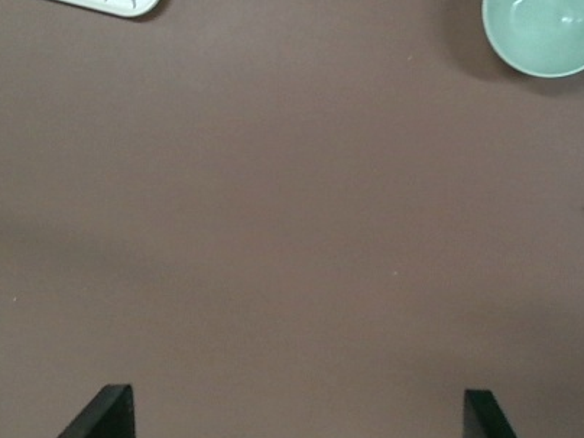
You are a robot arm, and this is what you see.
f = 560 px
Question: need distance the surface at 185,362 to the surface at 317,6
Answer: approx. 39.4 cm

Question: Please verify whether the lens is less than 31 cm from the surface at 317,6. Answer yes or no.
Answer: no

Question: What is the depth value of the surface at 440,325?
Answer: approx. 57.0 cm

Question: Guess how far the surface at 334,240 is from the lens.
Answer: approx. 57.3 cm

